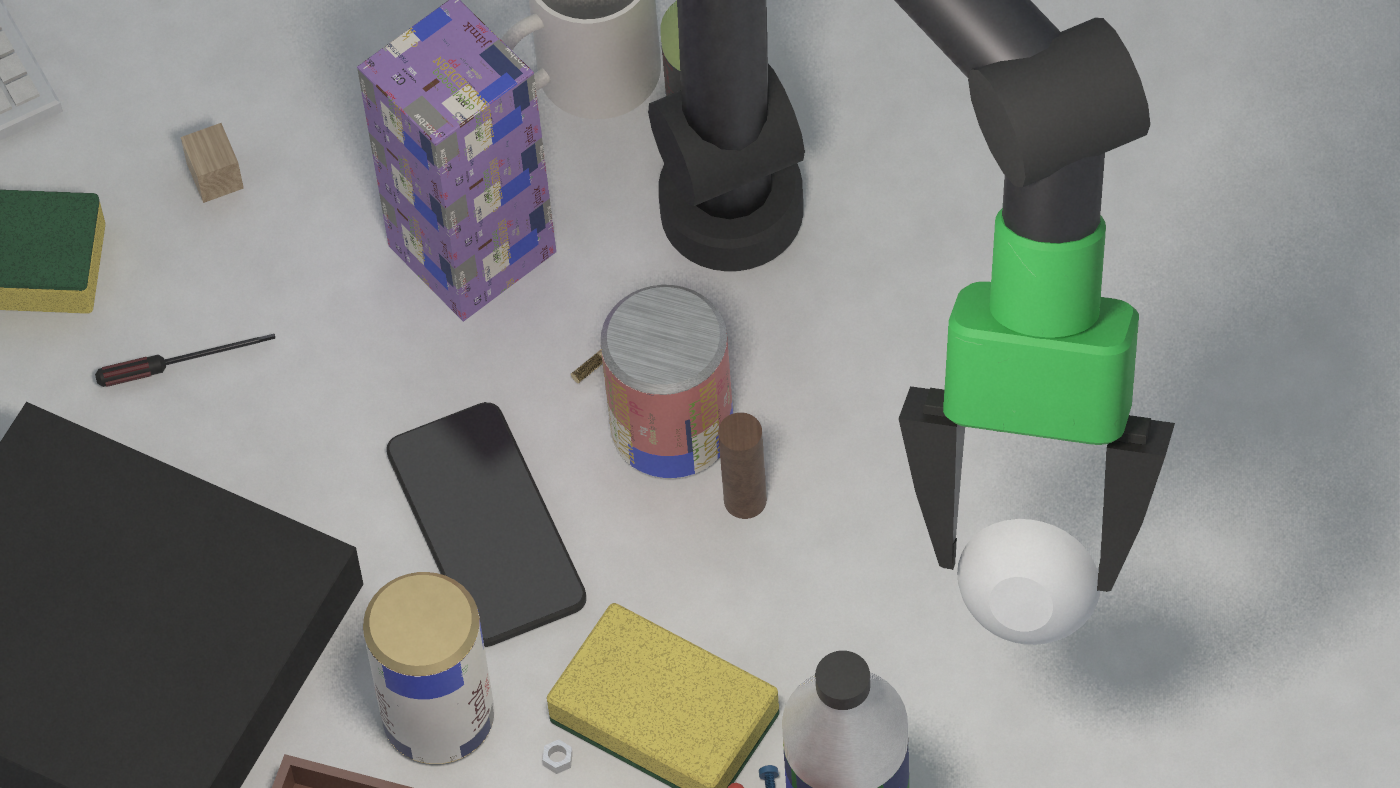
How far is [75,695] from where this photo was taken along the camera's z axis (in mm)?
3248

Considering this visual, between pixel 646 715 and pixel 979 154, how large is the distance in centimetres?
44.5

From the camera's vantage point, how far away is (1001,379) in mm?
2990

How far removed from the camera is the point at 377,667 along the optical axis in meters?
3.184

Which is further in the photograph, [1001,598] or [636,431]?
[636,431]

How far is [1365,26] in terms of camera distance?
137.59 inches

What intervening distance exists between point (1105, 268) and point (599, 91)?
33.0 cm

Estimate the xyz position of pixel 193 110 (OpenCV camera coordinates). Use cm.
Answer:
(-31.5, -17.6, 350.1)

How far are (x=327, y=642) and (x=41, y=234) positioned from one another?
0.323 m

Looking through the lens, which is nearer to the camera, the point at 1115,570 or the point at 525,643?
the point at 1115,570

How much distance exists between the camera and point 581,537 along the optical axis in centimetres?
334.0

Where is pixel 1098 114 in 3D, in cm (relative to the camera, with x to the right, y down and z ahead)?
(20.6, -14.4, 290.3)

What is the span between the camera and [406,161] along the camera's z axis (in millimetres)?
3307

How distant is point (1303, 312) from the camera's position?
339.5 centimetres

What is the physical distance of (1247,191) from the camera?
3439 mm

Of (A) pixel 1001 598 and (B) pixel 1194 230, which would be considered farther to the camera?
(B) pixel 1194 230

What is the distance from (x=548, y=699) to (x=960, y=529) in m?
0.272
